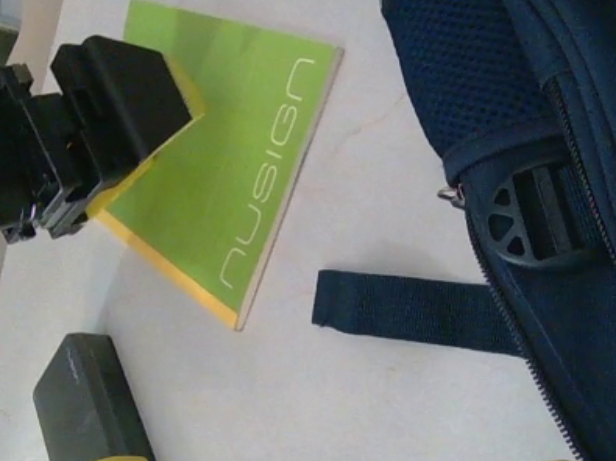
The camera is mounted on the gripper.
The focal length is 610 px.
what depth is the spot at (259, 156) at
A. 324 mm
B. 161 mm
A
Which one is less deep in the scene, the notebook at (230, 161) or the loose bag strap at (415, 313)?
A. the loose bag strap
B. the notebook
A
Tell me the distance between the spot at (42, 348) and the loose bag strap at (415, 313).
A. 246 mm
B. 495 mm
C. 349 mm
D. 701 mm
C
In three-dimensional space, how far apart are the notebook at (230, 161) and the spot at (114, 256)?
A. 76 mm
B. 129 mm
B
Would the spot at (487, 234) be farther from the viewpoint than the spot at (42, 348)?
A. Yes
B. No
B
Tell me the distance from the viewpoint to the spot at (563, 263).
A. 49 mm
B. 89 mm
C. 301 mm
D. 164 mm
D
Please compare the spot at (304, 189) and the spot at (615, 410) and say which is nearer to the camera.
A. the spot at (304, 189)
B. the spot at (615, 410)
B
